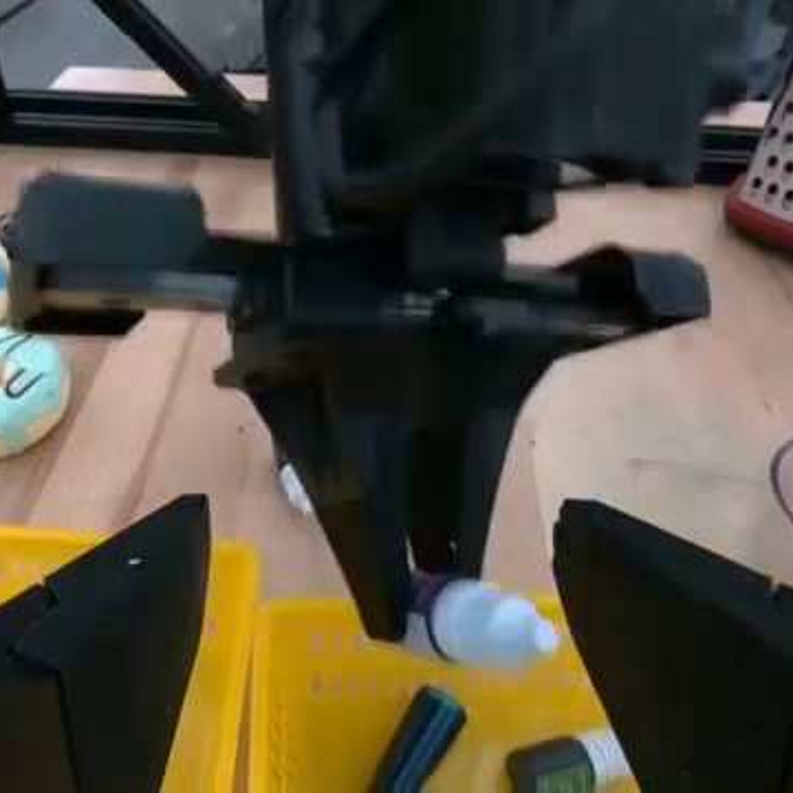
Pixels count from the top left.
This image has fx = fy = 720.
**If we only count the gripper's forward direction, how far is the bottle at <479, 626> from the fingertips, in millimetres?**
29 millimetres

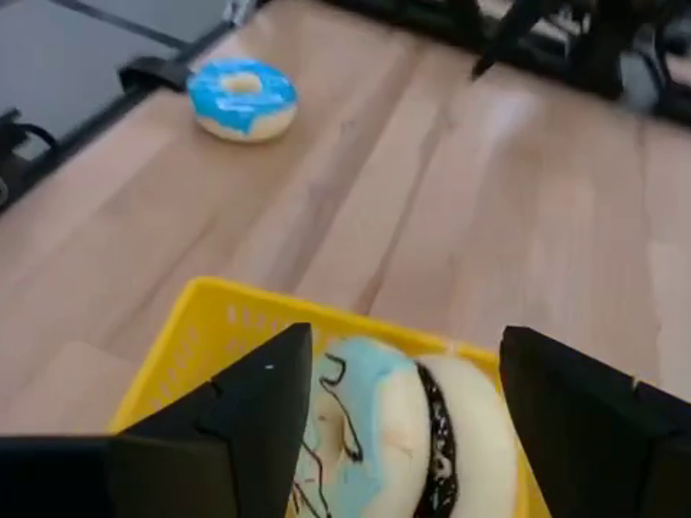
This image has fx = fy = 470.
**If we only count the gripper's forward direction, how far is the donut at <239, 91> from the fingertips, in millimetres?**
281 millimetres

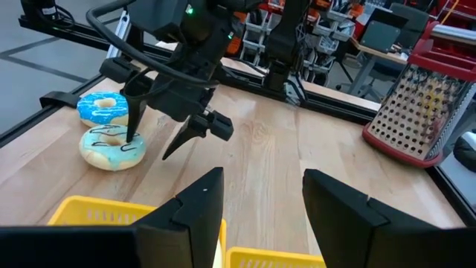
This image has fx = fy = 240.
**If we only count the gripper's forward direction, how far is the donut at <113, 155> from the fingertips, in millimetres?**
188 millimetres

